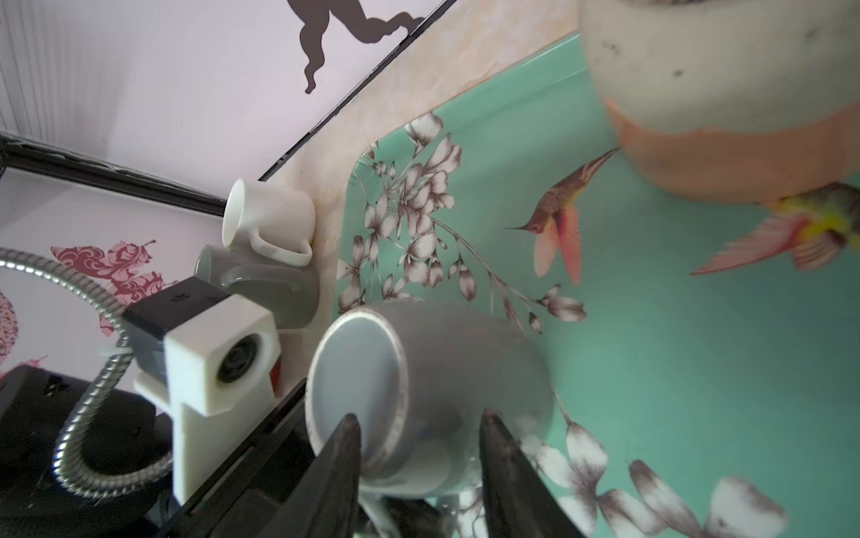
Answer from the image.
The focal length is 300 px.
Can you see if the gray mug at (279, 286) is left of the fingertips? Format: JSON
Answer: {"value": true}
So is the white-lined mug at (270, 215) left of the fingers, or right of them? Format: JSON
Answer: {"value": "left"}
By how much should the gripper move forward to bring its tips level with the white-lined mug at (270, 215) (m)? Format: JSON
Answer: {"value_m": 0.273}
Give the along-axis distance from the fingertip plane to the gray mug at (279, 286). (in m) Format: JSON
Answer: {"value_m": 0.217}
